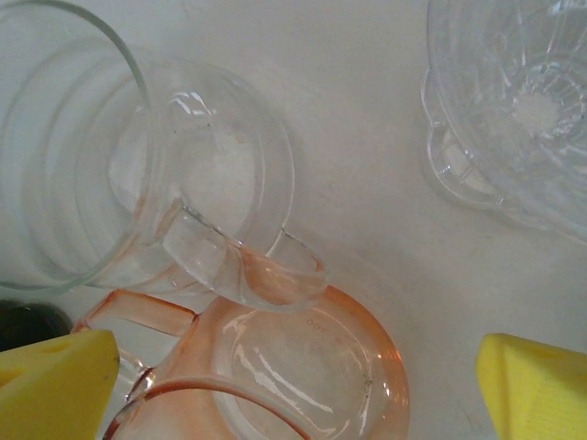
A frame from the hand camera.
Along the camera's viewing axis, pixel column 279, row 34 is 17.7 centimeters out.
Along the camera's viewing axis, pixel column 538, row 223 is 15.1 centimeters out.
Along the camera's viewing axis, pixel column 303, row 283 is 17.3 centimeters out.
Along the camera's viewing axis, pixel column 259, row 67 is 17.9 centimeters out.
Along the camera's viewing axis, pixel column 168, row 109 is 18.8 centimeters out.
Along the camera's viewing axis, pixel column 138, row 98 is 19.6 centimeters out.
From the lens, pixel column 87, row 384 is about 8.2 centimeters away.
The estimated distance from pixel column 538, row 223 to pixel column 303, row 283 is 10.6 centimeters.
